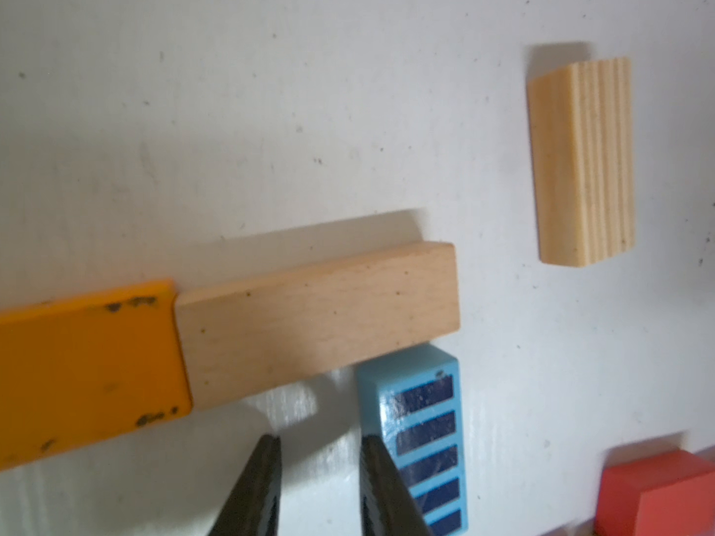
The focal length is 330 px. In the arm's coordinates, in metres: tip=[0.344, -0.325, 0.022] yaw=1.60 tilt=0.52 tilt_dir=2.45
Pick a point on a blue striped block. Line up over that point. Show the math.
Blue striped block: at (418, 442)
Spot straight below the gripper: (317, 442)
Offset right in the image: about 0.024 m
Offset up in the image: about 0.003 m
Image right, in the arm's axes = (cos(yaw), sin(yaw)) = (cos(1.60), sin(1.60)) = (-0.029, 1.000)
Image up, in the arm's axes = (-sin(yaw), cos(yaw)) = (-1.000, -0.029)
Move = offset right * image right + offset up * image up = 0.024 * (-0.029, 1.000) + 0.003 * (-1.000, -0.029) = (-0.004, 0.024) m
Target = tip + move = (0.344, -0.325) + (-0.004, 0.024) = (0.340, -0.301) m
Distance to move = sqrt((-0.004)^2 + 0.024^2) = 0.024 m
Lined up before the move (within 0.02 m)? 0.024 >= 0.02, so no
